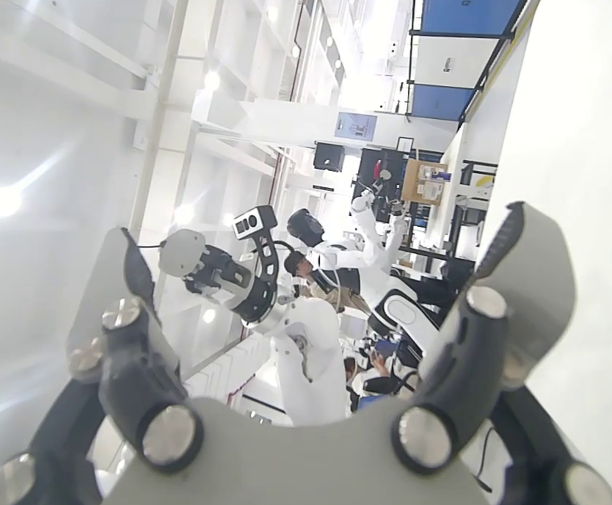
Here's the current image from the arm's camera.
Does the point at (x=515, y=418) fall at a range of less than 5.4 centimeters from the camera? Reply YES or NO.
NO.
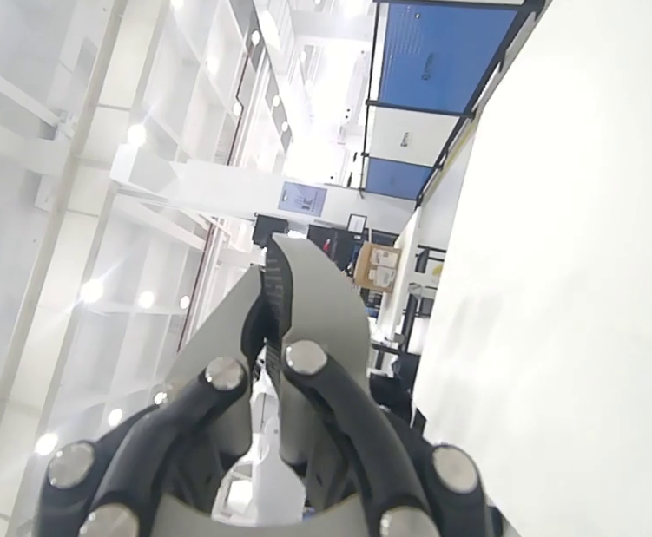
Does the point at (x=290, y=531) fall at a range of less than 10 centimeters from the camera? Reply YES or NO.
YES.
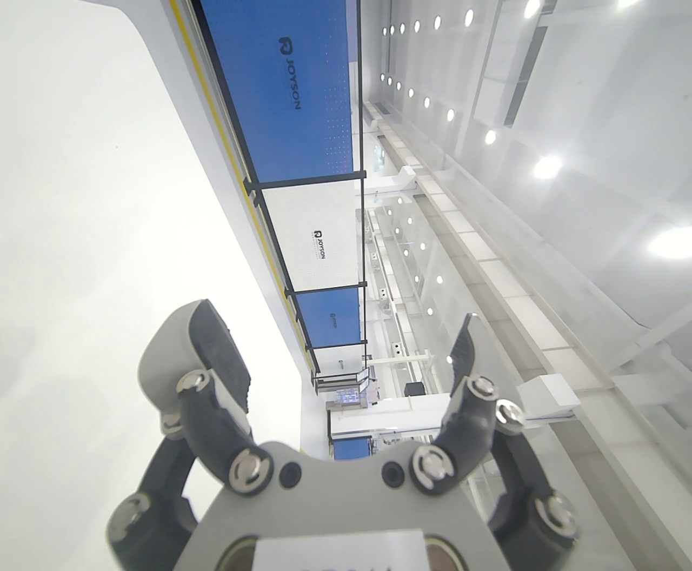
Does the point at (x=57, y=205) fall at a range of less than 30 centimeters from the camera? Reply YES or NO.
YES.
